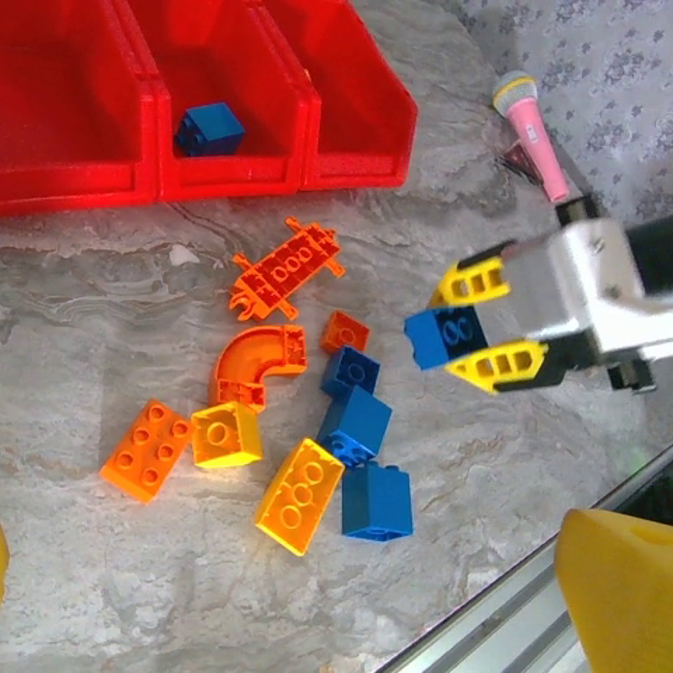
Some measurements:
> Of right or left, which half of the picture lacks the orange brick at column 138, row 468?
right
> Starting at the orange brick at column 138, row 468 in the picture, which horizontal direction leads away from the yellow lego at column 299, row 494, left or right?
left
